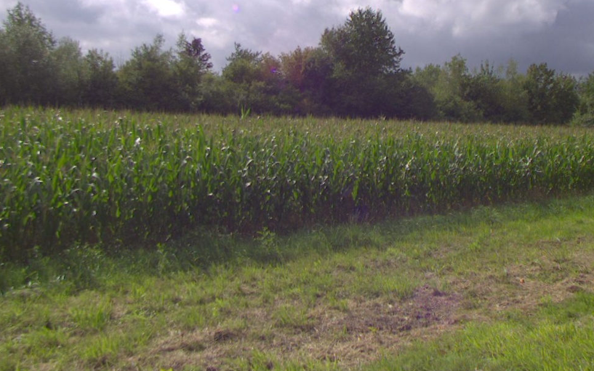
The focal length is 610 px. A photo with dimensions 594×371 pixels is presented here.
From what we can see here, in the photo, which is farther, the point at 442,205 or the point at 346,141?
the point at 442,205

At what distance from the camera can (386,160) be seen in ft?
38.4

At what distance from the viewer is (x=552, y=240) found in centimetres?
979

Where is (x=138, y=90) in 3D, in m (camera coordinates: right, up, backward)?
(-14.83, 8.60, -57.13)

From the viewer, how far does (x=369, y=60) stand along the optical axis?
62909 mm

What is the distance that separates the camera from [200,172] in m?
9.39

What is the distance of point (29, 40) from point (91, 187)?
5097 cm

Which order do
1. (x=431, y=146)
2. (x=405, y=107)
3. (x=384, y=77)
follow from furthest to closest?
(x=405, y=107), (x=384, y=77), (x=431, y=146)

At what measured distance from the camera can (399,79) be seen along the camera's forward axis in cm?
6161

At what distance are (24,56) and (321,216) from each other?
163 feet

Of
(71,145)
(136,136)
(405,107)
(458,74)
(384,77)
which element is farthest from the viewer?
(458,74)

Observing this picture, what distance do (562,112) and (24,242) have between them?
79232mm

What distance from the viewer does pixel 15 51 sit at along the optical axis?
175 ft

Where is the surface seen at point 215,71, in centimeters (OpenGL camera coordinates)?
(-914, 1228, -6789)

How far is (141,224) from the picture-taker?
8.76 m

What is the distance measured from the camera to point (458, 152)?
1269cm

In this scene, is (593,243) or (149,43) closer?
(593,243)

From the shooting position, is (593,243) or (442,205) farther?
(442,205)

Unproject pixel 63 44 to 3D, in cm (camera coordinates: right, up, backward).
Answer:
(-2224, 1294, -5780)

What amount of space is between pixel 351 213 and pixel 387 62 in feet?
178

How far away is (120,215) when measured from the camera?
846 cm

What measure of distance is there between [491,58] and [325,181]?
2664 inches

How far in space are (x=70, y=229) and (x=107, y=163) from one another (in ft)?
4.07
